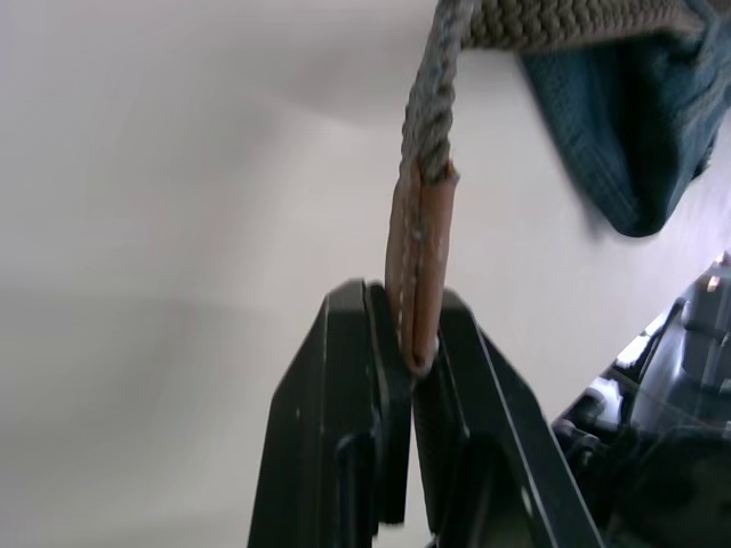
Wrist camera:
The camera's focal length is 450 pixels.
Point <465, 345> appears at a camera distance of 68mm.
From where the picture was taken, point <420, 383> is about 67mm away.
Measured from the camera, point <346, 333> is 67mm away.
